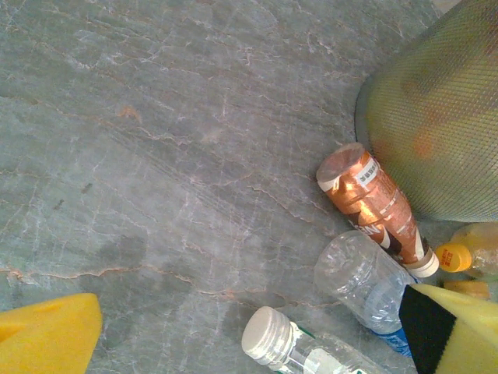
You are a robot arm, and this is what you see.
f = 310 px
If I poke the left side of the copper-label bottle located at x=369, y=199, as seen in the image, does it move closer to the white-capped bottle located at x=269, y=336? no
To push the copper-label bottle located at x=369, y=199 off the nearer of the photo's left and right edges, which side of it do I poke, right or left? left
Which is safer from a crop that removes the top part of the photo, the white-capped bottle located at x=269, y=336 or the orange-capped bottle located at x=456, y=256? the white-capped bottle
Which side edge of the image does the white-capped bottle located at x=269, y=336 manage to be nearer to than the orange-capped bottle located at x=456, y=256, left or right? left
